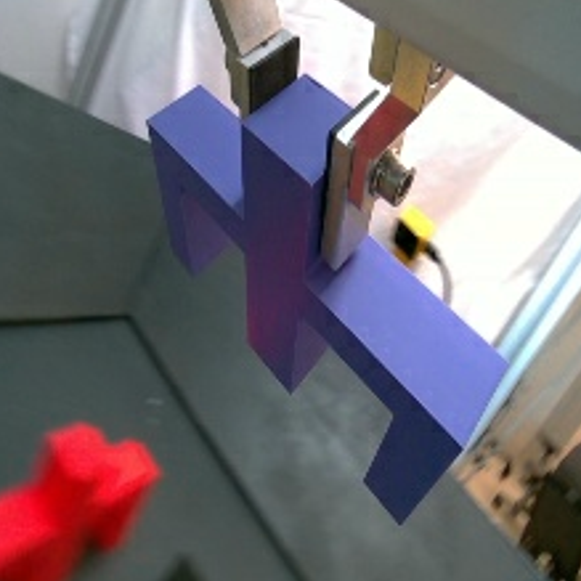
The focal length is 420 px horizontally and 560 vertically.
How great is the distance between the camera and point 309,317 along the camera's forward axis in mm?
152

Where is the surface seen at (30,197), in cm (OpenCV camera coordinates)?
(-29.8, -8.0, 46.1)

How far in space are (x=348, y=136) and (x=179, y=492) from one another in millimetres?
411

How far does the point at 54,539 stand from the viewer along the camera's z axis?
0.870 ft

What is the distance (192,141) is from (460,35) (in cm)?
12.8

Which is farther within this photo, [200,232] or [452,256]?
[452,256]

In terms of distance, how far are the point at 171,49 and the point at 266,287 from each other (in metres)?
0.719

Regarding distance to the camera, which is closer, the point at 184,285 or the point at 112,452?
the point at 112,452

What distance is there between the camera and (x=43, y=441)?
380 mm

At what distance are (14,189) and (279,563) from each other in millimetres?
432

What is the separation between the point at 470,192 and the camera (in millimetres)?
590

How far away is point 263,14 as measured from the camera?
0.420 ft

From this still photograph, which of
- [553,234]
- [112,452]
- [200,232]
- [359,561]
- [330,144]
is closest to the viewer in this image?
[330,144]

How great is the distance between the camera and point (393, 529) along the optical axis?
0.494 m

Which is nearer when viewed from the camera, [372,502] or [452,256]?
[372,502]

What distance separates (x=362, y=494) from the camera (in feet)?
1.669

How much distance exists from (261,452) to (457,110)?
445 mm

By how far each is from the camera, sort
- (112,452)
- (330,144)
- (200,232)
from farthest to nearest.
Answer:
1. (112,452)
2. (200,232)
3. (330,144)

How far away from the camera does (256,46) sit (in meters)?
0.129

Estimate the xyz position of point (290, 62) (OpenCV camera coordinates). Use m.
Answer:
(0.000, -0.056, 0.136)

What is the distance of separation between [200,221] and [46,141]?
37.8 cm

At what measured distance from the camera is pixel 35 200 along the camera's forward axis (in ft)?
1.535

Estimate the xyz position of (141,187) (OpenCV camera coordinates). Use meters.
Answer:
(-0.224, -0.117, 0.617)
